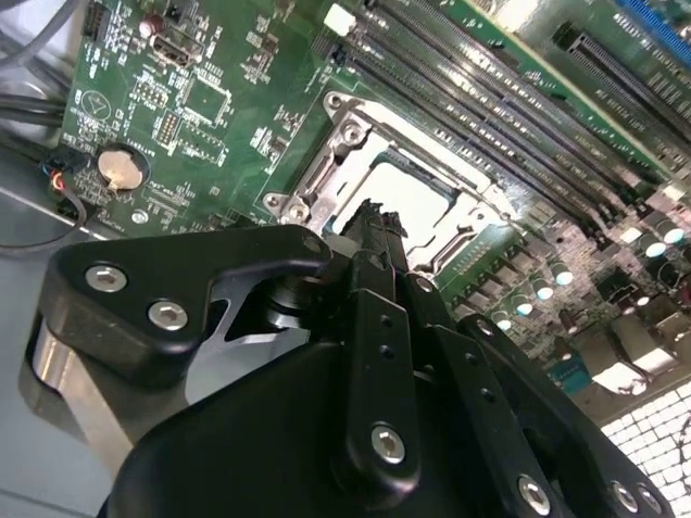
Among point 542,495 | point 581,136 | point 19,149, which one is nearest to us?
point 542,495

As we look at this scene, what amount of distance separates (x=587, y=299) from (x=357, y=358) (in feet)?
0.646

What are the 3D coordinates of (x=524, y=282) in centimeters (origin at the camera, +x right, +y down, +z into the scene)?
(9.3, 1.2, 22.5)

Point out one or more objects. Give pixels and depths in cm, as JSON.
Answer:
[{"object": "cover", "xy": [322, 185], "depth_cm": 19.1}, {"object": "cpu", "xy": [416, 191], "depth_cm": 18.8}]

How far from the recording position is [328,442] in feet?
0.218

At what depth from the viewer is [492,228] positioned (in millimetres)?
206

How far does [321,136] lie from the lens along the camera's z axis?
0.605 ft

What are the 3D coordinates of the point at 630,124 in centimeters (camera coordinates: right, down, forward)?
(11.6, -5.5, 17.3)

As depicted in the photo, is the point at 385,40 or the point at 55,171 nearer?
the point at 385,40

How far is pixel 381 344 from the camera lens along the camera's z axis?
0.085 metres

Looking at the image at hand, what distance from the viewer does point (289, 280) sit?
0.348 ft

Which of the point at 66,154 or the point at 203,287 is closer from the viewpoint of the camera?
the point at 203,287

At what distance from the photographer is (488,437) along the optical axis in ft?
0.234

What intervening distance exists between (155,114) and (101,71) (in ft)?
0.084

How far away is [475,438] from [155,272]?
0.062m

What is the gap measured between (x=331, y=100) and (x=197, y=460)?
0.150 meters

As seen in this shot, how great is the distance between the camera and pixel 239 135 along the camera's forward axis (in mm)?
186

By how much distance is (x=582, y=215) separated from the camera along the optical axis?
0.642ft
